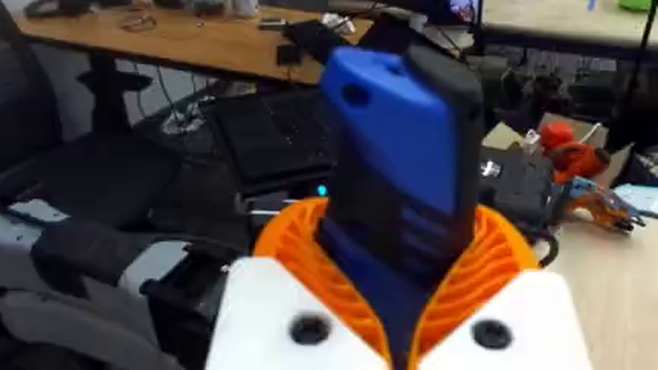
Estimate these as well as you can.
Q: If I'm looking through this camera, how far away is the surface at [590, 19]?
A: ~211.4 cm
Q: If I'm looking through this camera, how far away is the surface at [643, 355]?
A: ~59.6 cm
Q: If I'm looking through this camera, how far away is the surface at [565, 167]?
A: ~113.0 cm
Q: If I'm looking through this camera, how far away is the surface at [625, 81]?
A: ~245.1 cm
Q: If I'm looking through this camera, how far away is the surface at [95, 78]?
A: ~190.3 cm
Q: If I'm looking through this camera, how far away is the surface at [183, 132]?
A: ~296.3 cm
